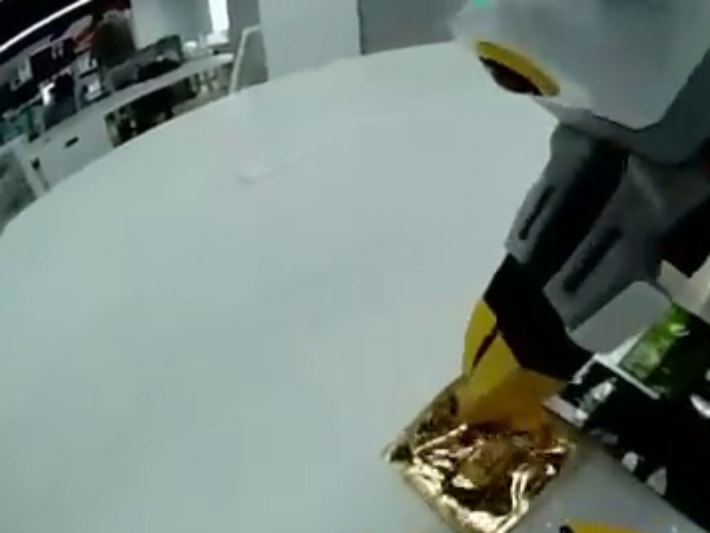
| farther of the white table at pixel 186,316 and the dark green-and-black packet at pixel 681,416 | The white table |
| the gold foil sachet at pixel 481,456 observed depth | 16.2 cm |
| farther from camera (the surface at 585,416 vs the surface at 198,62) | The surface at 198,62 |
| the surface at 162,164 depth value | 60.1 cm |
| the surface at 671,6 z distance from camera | 6.7 cm |
